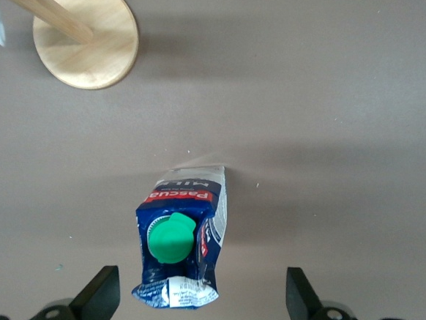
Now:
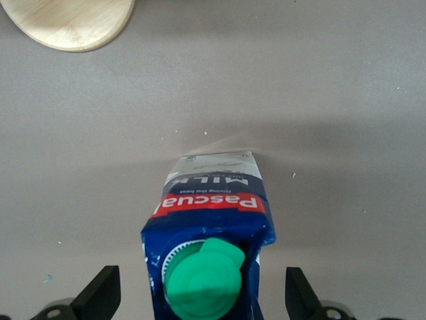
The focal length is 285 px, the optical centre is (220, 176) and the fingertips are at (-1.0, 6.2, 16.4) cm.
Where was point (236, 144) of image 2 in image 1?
[212, 160]
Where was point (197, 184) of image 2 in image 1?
[174, 185]
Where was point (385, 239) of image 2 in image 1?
[333, 238]
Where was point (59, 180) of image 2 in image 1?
[73, 186]
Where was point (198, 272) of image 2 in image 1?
[168, 232]
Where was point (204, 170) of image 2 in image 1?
[182, 178]
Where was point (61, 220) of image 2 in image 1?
[73, 218]
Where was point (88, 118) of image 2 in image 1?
[98, 139]
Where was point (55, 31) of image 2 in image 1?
[77, 75]
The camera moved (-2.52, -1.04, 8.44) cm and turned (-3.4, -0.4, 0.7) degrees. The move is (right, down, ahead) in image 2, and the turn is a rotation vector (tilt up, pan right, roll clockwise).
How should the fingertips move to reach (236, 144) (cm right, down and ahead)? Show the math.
In image 1: (212, 160)
Lens distortion: small
Without the rotation = (212, 160) rotated by (3.4, 0.4, -0.7) degrees = (214, 143)
Shift in x = 214 - 236 = -22 px
Pixels from centre = 214 - 220 = -6 px
Depth = (focal length * move right - pixels from centre * move ahead) / shift = (285 * (-2.52) - (-6) * 8.44) / (-22) = (-718.2 - (-50.64)) / (-22) = -667.56 / (-22) = 30.3 cm
Right of the camera = (x - centre x) * depth / focal length = (236 - 220) * 30.3 / 285 = 1.7 cm
Down from the camera = (y - centre y) * depth / focal length = (144 - 176) * 30.3 / 285 = -3.4 cm
From the fingertips = (right, down, depth) - fingertips = (1.7, -3.4, 30.3) - (-1.0, 6.2, 16.4) = (2.7, -9.6, 13.9) cm
If I closed now, would that point be between the fingertips? no
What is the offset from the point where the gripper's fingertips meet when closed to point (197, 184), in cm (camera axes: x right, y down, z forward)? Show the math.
In image 1: (174, 185)
Lens distortion: small
Without the rotation = (174, 185) rotated by (3.4, 0.4, -0.7) degrees = (176, 169)
Shift in x = 176 - 197 = -21 px
Pixels from centre = 176 - 220 = -44 px
Depth = (focal length * move right - pixels from centre * move ahead) / shift = (285 * (-2.52) - (-44) * 8.44) / (-21) = (-718.2 - (-371.36)) / (-21) = -346.84 / (-21) = 16.5 cm
Right of the camera = (x - centre x) * depth / focal length = (197 - 220) * 16.5 / 285 = -1.3 cm
Down from the camera = (y - centre y) * depth / focal length = (184 - 176) * 16.5 / 285 = 0.5 cm
From the fingertips = (right, down, depth) - fingertips = (-1.3, 0.5, 16.5) - (-1.0, 6.2, 16.4) = (-0.3, -5.7, 0.1) cm
If I closed now, would that point be between the fingertips? no
